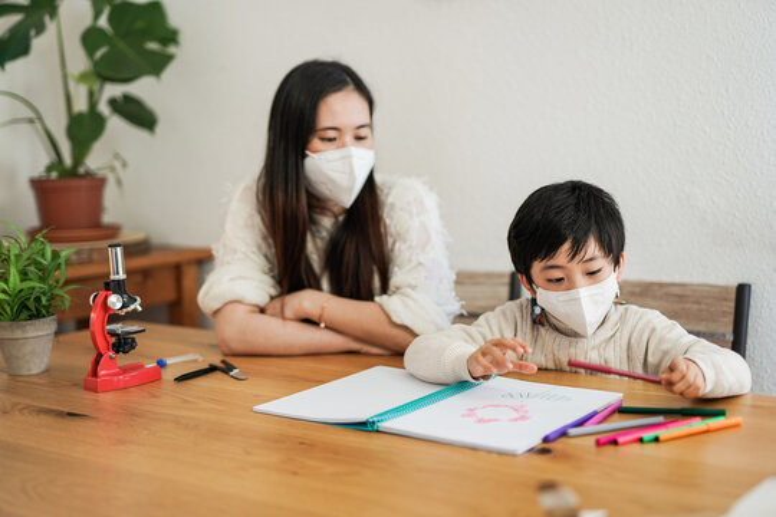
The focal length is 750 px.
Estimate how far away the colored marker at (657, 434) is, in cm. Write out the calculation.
Edges: (640, 441), (725, 416)
Physical size parallel to the image plane: about 10.1 cm
Apparent size = sqrt((725 - 640)^2 + (441 - 416)^2) = 89 px
Depth = focal length * physical size / apparent size = 750 * 10.1 / 89 = 85.1 cm
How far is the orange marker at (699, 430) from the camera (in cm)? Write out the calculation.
Edges: (657, 437), (742, 420)
Physical size parallel to the image plane: about 10.3 cm
Apparent size = sqrt((742 - 657)^2 + (437 - 420)^2) = 87 px
Depth = focal length * physical size / apparent size = 750 * 10.3 / 87 = 88.8 cm
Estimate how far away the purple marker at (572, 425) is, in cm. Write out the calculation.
Edges: (542, 442), (597, 412)
Physical size parallel to the image plane: about 7.4 cm
Apparent size = sqrt((597 - 542)^2 + (442 - 412)^2) = 63 px
Depth = focal length * physical size / apparent size = 750 * 7.4 / 63 = 88.1 cm
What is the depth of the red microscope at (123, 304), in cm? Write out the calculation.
Edges: (119, 243), (119, 389)
Physical size parallel to the image plane: about 23.2 cm
Apparent size = 389 - 243 = 146 px
Depth = focal length * physical size / apparent size = 750 * 23.2 / 146 = 119.2 cm
